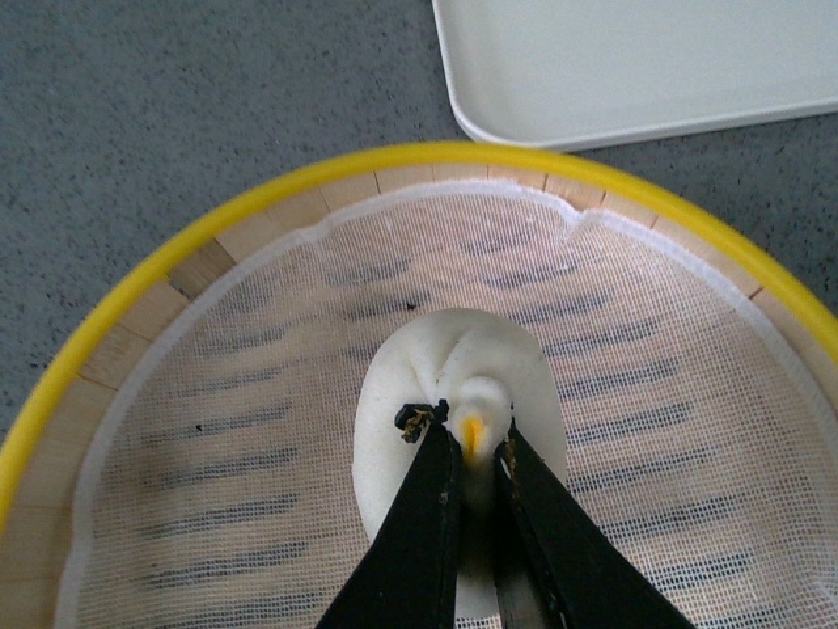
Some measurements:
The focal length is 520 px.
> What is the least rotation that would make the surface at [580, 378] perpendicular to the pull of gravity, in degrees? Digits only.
1
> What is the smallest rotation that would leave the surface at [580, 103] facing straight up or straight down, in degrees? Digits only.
2
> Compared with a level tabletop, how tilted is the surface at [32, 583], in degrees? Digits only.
75
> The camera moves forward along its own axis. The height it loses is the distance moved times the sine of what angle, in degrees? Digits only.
66
